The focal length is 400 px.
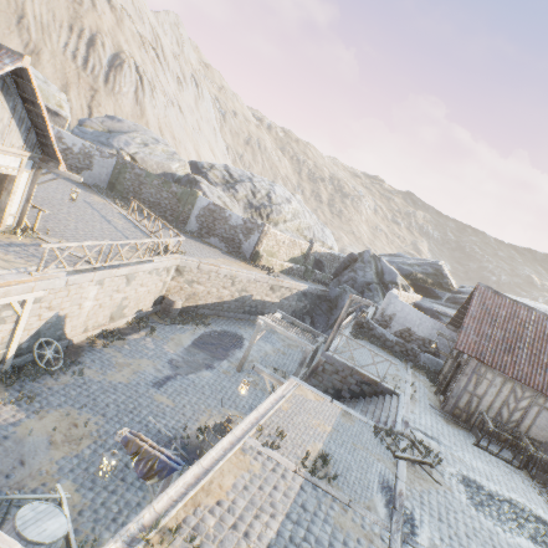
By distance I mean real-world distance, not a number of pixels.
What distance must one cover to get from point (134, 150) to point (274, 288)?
54.7 ft

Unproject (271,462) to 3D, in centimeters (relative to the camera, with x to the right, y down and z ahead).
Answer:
(-2, 441, 919)

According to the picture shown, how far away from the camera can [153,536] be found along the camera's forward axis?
6392mm

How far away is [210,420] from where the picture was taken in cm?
1564

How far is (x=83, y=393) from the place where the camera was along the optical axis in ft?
47.1

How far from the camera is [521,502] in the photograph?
12.1 metres

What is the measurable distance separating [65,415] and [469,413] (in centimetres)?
1567

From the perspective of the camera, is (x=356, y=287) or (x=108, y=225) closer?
(x=108, y=225)

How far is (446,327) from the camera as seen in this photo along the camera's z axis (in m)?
22.1

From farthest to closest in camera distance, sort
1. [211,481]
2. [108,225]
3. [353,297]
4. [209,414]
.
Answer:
[108,225] → [353,297] → [209,414] → [211,481]

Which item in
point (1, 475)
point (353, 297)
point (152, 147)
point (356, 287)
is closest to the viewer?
point (1, 475)

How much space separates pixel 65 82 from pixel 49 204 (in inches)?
1441

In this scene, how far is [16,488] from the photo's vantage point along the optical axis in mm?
10107

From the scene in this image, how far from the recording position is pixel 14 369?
542 inches

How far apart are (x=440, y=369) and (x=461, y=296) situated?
1674 centimetres

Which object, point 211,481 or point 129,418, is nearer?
point 211,481

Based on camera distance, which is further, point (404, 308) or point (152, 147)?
point (152, 147)

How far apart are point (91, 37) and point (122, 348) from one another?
55691 millimetres

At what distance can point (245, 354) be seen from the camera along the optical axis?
20275mm

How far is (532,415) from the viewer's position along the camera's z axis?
15805 mm

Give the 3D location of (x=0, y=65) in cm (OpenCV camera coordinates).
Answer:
(-761, -587, 1243)

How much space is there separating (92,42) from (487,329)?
61.9m

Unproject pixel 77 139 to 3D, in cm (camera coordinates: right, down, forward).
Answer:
(-1460, -1008, 3243)
